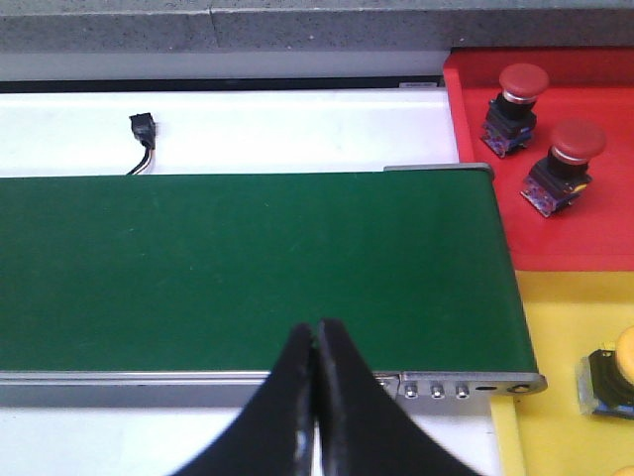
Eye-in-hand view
- Under 0.4 m from the camera, the yellow tray at [555, 398]? Reply YES or NO.
- YES
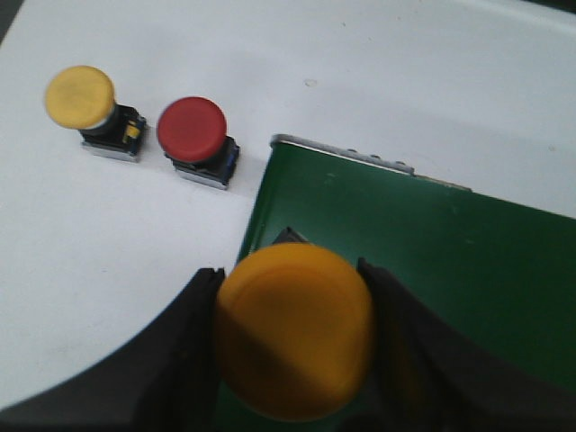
- Under 0.2 m from the camera, the white table at [109, 253]? Reply YES or NO.
- NO
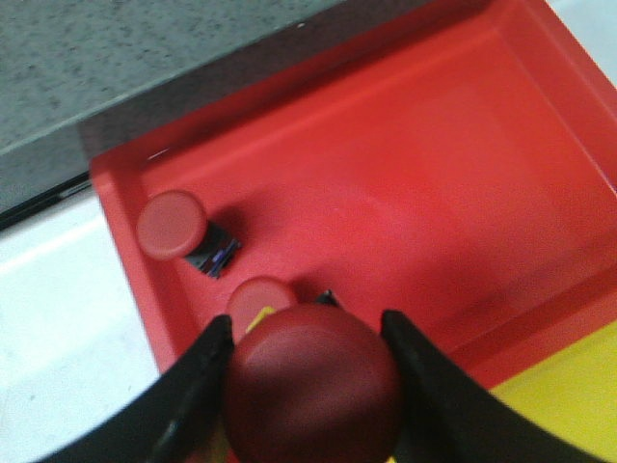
- Under 0.62 m from the camera, pixel [537, 306]? Reply YES or NO.
- YES
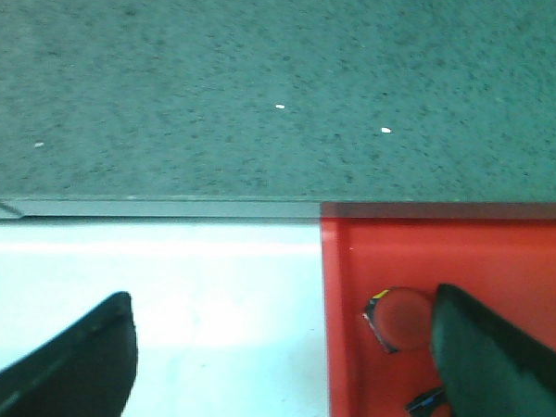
- Under 0.9 m from the camera, the red tray at [451, 256]? Reply YES or NO.
- YES
